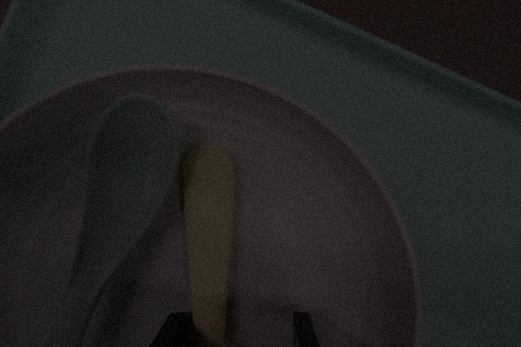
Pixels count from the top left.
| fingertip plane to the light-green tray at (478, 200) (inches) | 0.3 |
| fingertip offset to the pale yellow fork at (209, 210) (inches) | 0.5 left; 2.3 up; 0.4 back |
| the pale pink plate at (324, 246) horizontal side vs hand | right |
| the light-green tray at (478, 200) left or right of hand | right |
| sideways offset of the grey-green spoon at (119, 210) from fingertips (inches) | 1.8 left |
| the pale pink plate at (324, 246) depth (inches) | 6.3 |
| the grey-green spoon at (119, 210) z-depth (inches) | 5.5 |
